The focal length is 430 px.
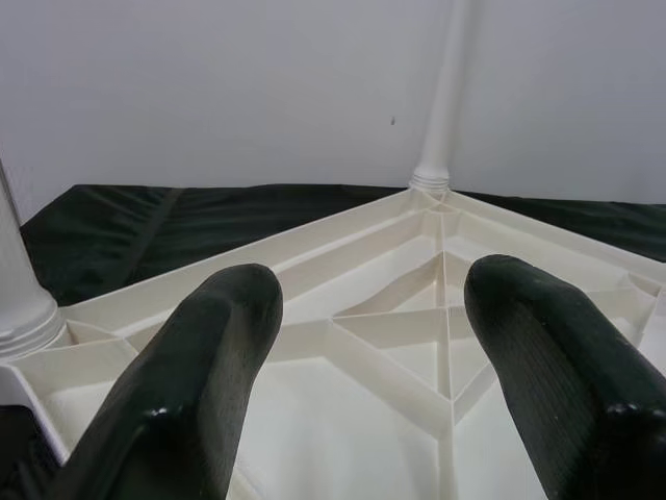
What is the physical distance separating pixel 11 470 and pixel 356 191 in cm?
50.5

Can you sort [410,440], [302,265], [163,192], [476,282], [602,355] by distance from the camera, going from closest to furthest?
[602,355], [476,282], [410,440], [302,265], [163,192]

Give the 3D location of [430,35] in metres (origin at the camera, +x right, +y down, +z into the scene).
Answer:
(0.119, -0.277, 0.545)

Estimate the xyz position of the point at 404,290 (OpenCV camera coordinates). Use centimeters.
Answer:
(5.9, 3.7, 37.9)

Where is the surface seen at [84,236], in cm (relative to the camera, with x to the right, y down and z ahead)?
(-27.2, -1.3, 44.6)

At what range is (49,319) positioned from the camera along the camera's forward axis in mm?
262

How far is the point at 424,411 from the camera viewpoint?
0.813 ft

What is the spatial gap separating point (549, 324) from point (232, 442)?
0.057m

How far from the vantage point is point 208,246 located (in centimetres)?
45.0

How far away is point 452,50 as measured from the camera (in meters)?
0.554

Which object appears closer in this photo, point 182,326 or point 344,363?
point 182,326

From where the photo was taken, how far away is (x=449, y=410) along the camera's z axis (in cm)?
24.4

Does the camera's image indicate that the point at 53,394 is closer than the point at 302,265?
Yes

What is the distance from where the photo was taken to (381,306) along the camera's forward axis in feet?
1.148

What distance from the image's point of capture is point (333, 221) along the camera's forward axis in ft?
1.424

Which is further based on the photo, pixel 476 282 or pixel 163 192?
pixel 163 192

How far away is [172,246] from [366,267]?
0.684 feet

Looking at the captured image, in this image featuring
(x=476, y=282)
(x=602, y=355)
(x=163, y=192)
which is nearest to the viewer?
(x=602, y=355)

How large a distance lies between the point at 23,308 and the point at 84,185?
0.373m

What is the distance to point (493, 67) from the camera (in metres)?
0.572

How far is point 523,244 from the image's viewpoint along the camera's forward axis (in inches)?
17.94

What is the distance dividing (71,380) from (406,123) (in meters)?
0.508
